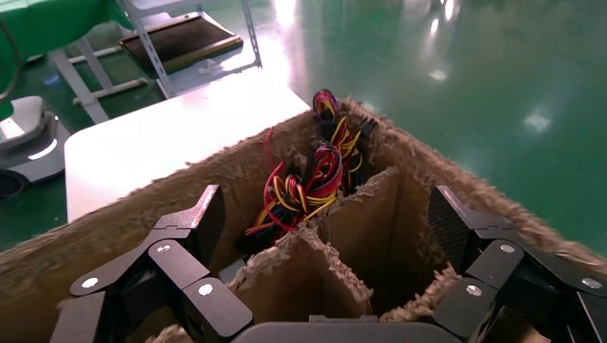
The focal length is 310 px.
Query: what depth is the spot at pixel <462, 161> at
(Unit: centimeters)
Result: From the viewpoint of this photo, the spot at pixel <462, 161> is 151.5 centimeters away.
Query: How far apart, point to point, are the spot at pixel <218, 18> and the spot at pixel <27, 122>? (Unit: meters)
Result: distance from the spot at pixel <218, 18> to the spot at pixel <27, 122> is roughly 2.116 meters
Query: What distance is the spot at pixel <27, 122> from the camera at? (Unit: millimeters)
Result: The spot at pixel <27, 122> appears at a camera distance of 1501 millimeters.
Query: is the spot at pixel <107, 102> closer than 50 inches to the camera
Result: No
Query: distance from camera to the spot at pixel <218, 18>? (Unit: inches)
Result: Seen from the camera, the spot at pixel <218, 18> lies at a depth of 121.8 inches.
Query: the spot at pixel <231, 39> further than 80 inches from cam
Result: No
